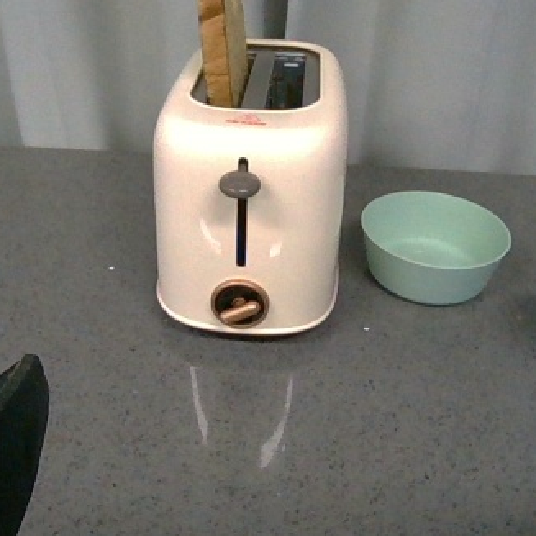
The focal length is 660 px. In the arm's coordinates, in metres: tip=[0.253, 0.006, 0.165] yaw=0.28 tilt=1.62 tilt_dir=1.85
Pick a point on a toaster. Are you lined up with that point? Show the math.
Toaster: pixel (249, 177)
Where the gripper would land, going straight down: below the image
Error right in the image ≈ -0.001 m
Error up in the image ≈ 0.278 m
Image right, in the arm's axes = (cos(yaw), sin(yaw)) = (cos(0.28), sin(0.28)) = (0.961, 0.276)
Image up, in the arm's axes = (-sin(yaw), cos(yaw)) = (-0.276, 0.961)
Move = error right × image right + error up × image up = -0.001 × (0.961, 0.276) + 0.278 × (-0.276, 0.961) = (-0.078, 0.267) m
Goal = tip + move = (0.253, 0.006) + (-0.078, 0.267) = (0.175, 0.273) m
Length of the move = √((-0.078)² + 0.267²) = 0.278 m
Lined up (within 0.02 m)? 0.278 ≥ 0.02, so no
